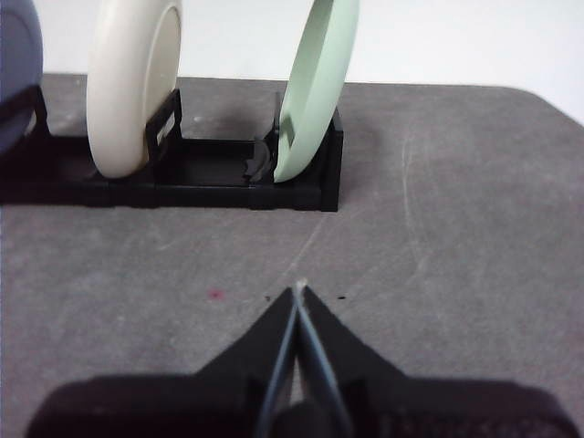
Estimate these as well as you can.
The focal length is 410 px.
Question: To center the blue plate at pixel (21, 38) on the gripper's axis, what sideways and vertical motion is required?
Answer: left 25.9 centimeters / up 9.0 centimeters

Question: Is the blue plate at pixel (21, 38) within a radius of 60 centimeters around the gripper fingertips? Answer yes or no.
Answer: yes

